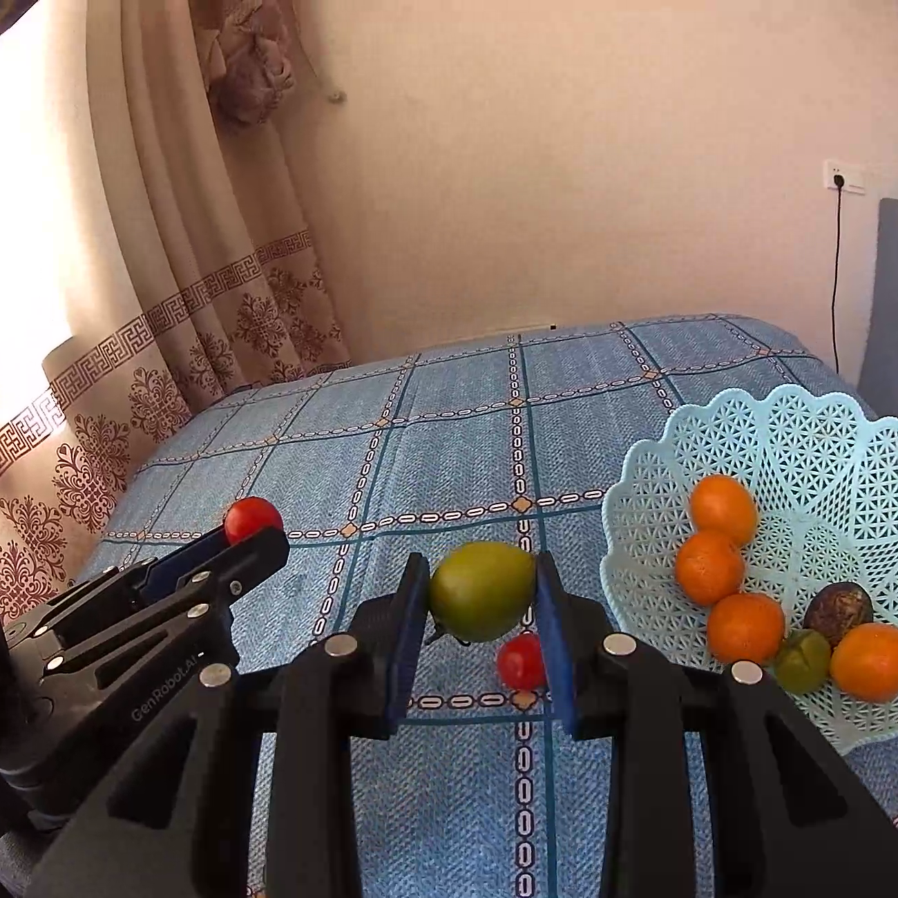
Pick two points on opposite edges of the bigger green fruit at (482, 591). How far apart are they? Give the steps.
True span ≈ 2.8 cm
Edge pixels: (482, 541), (482, 642)
Span in pixels = 642 - 541 = 101 px
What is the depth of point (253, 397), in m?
0.54
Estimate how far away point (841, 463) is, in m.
0.20
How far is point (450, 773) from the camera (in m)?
0.16
